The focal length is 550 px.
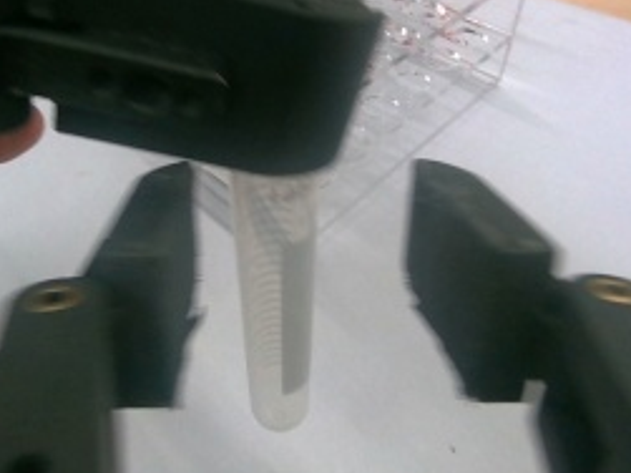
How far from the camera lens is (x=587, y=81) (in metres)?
0.310

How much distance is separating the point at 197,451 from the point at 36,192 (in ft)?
0.532

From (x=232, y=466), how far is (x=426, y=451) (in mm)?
66

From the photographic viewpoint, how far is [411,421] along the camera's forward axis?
0.198m

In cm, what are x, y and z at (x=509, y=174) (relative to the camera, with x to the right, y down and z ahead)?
(9.1, -3.0, 26.8)

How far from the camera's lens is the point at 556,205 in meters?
0.257

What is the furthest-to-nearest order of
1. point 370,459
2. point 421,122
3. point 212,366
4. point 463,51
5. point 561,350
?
point 463,51, point 421,122, point 212,366, point 370,459, point 561,350

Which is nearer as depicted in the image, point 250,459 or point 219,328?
point 250,459

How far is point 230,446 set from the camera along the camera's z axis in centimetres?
19.3

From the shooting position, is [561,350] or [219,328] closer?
[561,350]

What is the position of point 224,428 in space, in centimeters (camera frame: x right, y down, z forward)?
(-3.3, 6.9, 19.7)

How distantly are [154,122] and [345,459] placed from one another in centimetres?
15.8

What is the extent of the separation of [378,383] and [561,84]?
205 mm

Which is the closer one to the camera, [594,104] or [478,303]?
[478,303]

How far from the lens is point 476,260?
0.268ft

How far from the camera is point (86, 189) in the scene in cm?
27.1

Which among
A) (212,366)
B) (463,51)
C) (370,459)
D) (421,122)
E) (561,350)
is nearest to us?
(561,350)

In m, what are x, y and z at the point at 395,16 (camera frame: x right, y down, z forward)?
(0.034, -0.094, 0.234)

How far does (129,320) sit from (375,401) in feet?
0.472

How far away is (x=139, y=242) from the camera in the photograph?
0.256 feet

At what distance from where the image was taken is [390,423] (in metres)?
0.198

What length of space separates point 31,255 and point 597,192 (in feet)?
0.861

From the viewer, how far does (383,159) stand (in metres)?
0.273
